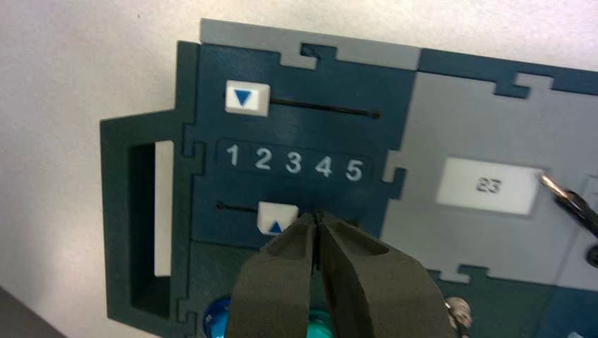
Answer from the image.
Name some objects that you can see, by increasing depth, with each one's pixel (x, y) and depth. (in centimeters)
1. black probe: [570, 201], 14.4 cm
2. blue gray task board: [437, 155], 14.7 cm

